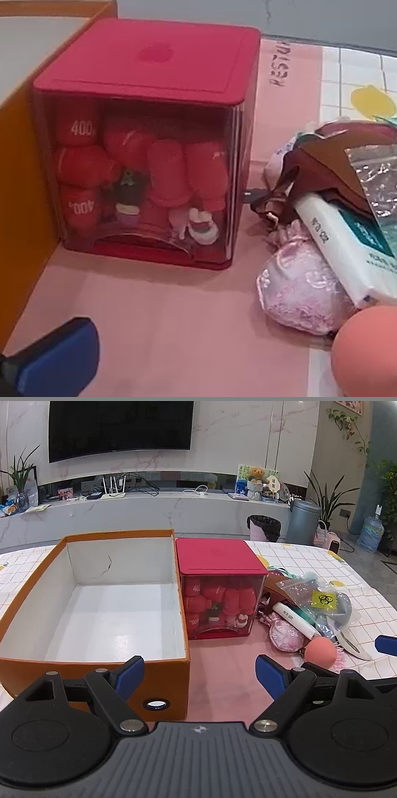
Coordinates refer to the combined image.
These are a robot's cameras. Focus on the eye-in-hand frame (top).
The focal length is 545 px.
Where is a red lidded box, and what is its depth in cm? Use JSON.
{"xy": [145, 134], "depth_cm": 29.2}
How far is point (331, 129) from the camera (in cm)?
43.6
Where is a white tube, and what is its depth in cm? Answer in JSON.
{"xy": [340, 246], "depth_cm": 29.7}
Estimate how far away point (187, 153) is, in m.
0.296
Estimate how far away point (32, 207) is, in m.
0.298
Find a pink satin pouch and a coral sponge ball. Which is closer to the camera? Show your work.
Pink satin pouch: pixel (304, 290), depth ≈ 29.7 cm
Coral sponge ball: pixel (381, 357), depth ≈ 25.3 cm
Depths: 25.3 < 29.7
Closer to the camera: coral sponge ball
